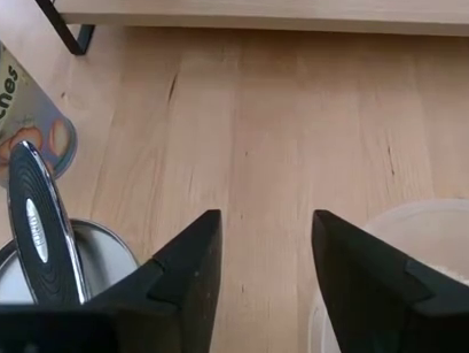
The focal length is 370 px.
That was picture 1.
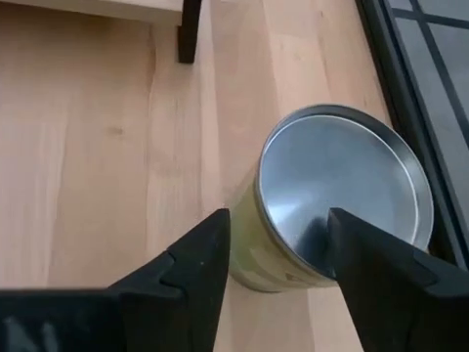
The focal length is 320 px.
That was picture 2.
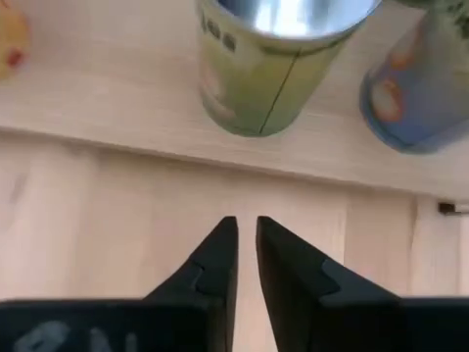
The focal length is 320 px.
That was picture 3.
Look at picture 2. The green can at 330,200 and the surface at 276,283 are 51 millimetres apart.
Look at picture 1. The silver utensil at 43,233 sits 139 millimetres from the camera.
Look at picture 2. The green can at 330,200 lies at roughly 111 millimetres from the camera.
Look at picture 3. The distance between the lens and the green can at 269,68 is 116 millimetres.
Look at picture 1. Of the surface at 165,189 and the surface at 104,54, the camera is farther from the surface at 104,54.
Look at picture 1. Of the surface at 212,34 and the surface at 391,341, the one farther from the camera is the surface at 212,34.
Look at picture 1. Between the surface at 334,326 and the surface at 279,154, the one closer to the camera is the surface at 334,326.
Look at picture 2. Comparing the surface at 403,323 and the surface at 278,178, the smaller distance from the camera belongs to the surface at 403,323.
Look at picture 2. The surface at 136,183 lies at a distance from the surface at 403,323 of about 162 millimetres.
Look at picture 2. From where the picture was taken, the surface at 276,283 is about 139 millimetres away.
